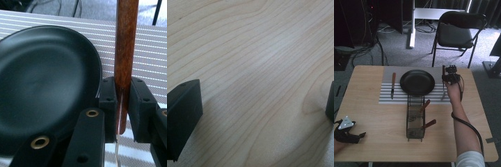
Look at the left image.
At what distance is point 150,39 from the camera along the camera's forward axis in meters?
0.252

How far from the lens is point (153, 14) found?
104.7 centimetres

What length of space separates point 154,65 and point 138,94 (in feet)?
0.572

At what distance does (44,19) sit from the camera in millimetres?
332

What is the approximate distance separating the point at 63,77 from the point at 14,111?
8.5 cm

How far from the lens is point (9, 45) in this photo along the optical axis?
0.280 meters

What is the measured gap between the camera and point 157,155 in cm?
6.4

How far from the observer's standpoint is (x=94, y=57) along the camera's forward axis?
0.229m

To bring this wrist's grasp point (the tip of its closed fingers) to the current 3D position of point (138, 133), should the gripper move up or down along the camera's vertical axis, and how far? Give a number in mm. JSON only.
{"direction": "down", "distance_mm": 21}

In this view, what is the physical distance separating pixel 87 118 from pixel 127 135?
14.6 centimetres

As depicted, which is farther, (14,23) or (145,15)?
(145,15)

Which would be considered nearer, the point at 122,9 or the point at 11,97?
the point at 122,9

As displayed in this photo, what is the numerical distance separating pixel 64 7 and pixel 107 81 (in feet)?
4.351

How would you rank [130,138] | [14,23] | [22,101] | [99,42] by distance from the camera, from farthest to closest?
1. [14,23]
2. [99,42]
3. [22,101]
4. [130,138]

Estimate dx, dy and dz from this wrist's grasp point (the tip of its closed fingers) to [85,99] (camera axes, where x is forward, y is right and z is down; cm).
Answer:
(10.1, -2.3, 1.6)

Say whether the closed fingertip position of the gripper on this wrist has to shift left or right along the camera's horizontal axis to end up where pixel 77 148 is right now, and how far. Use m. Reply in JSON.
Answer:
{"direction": "left", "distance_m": 0.028}

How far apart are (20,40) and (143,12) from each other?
42.55 inches

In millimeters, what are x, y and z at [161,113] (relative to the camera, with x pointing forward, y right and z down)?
(67, 37, 14)

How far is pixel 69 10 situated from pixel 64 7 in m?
0.060

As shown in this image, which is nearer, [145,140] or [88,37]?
[145,140]

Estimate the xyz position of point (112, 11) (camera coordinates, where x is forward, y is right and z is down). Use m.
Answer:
(1.139, 0.223, -0.554)

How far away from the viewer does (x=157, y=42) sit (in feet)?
0.806

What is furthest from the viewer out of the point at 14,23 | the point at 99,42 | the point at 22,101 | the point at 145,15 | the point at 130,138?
the point at 145,15

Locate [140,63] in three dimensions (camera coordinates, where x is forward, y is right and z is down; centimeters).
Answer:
(23.6, 9.2, -3.3)

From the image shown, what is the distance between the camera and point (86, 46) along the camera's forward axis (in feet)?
0.796

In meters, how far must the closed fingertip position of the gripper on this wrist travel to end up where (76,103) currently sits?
0.113

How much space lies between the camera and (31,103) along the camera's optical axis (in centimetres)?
23.6
